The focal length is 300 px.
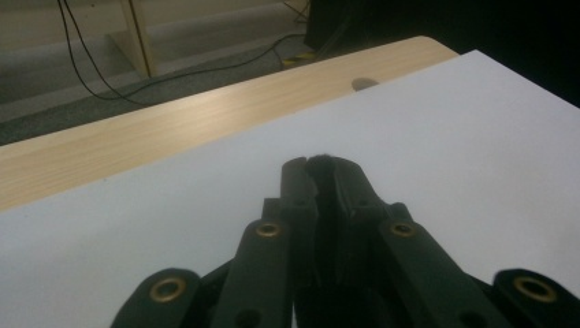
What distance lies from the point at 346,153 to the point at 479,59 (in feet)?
1.196

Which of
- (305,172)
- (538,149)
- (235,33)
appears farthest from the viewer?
(235,33)

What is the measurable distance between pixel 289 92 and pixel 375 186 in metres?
0.186

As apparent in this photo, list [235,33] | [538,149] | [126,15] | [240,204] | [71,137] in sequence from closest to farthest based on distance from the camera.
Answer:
1. [240,204]
2. [71,137]
3. [538,149]
4. [126,15]
5. [235,33]

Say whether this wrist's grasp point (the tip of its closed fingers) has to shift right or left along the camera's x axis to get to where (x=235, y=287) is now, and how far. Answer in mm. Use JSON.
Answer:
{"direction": "left", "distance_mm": 20}

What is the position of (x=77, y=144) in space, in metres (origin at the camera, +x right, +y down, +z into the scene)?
(-0.218, -0.020, 0.300)

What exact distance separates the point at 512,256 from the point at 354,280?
25.6 centimetres

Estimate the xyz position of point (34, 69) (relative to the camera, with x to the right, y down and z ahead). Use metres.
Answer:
(-1.152, -0.427, 1.326)

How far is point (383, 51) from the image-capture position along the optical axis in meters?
0.519

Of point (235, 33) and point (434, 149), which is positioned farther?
point (235, 33)

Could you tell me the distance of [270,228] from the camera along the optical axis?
7.2 cm

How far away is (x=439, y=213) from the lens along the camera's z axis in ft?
0.920

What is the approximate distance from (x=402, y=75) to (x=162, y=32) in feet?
5.340

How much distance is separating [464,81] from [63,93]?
1.485 meters

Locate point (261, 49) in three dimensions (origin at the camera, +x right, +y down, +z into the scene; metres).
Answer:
(-0.166, -0.654, 1.701)

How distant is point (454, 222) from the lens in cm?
27.7

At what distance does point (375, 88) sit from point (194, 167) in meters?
0.263

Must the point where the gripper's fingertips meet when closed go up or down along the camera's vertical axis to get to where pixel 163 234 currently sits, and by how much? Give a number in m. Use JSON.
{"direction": "down", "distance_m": 0.048}

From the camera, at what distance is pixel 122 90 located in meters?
1.318

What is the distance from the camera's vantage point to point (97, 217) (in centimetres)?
23.2

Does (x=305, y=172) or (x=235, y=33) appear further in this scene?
(x=235, y=33)

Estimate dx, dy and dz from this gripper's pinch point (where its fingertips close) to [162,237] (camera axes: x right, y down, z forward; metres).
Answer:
(-0.110, 0.050, 0.116)

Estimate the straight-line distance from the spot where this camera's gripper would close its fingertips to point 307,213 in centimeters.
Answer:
3.5

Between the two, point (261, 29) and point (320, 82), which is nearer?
point (320, 82)

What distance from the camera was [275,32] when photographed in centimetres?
185.5

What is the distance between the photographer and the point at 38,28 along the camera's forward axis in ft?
3.314

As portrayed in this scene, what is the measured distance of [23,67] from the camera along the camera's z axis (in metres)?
1.324
